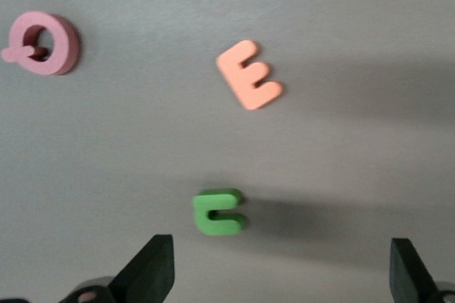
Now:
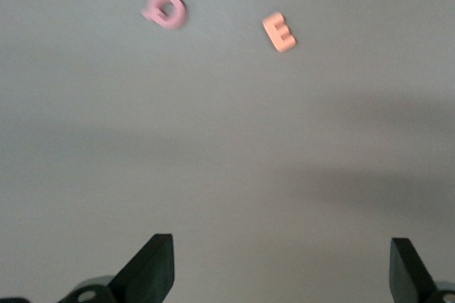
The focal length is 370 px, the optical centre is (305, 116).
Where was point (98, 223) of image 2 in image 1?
out of view
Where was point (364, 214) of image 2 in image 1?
out of view
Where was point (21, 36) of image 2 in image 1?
out of view
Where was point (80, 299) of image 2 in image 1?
on the gripper
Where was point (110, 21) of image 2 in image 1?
out of view
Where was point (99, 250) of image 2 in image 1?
out of view
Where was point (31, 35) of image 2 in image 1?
out of view
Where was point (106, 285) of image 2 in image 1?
on the gripper
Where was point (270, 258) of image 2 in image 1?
out of view
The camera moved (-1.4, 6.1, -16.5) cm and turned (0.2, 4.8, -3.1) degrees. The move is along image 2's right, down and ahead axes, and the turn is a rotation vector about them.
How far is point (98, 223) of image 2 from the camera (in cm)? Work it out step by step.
In image 1: out of view, so can't triangulate
Depth ≈ 38.8 cm
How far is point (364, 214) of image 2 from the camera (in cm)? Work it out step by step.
In image 1: out of view, so can't triangulate
Depth ≈ 38.1 cm
